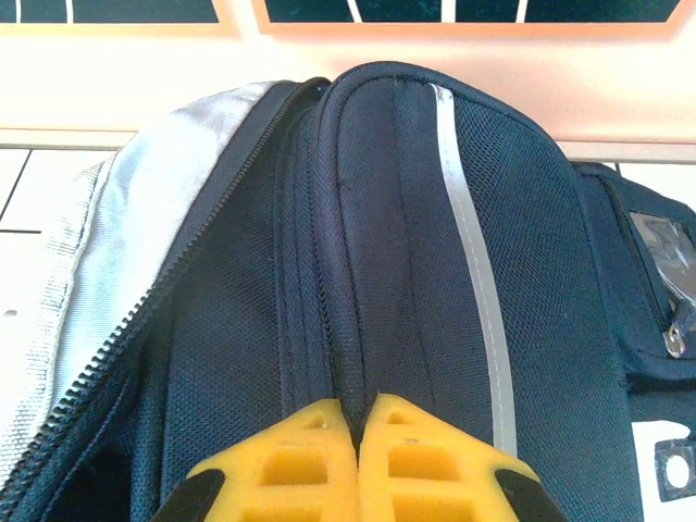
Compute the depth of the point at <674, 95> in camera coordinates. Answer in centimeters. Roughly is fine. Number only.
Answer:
38
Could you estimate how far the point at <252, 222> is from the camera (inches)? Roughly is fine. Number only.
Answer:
5
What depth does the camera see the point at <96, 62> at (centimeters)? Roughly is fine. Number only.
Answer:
39
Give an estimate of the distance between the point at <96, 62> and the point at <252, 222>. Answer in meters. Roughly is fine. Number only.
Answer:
0.38
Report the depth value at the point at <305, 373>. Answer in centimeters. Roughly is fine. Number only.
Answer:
10
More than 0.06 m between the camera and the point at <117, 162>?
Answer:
yes
